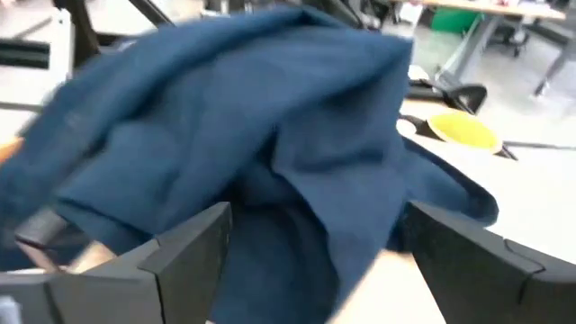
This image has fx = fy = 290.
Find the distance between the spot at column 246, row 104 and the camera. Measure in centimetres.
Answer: 13.2 cm
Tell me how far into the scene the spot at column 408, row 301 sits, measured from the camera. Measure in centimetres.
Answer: 13.8 cm
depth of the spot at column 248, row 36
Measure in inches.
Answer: 6.2 in
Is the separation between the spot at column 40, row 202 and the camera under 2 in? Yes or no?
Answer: No
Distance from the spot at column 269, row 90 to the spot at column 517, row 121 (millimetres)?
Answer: 2933 mm
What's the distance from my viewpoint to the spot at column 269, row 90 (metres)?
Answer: 0.136 m
